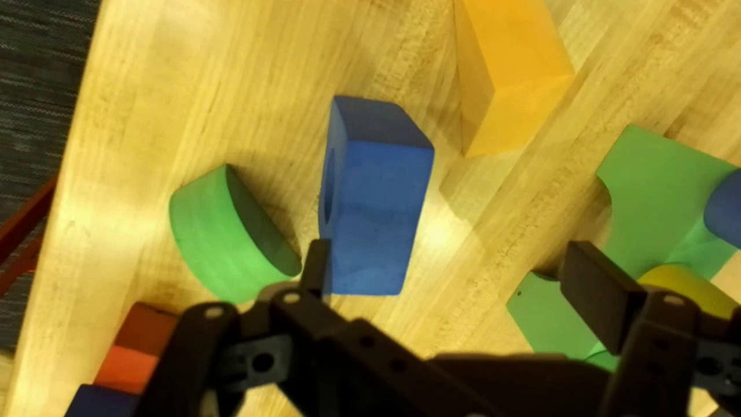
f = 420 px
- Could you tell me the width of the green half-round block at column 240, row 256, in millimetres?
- I'd say 51 mm.
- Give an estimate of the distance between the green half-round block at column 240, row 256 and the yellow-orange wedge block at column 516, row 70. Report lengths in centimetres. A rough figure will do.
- My estimate is 16 cm.
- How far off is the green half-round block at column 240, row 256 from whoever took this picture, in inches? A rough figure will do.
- Approximately 9 in.
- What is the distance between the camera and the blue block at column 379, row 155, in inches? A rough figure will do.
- The blue block at column 379, row 155 sits about 7 in away.
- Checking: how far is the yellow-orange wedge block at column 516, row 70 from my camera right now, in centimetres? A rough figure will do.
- It's roughly 19 cm from the lens.
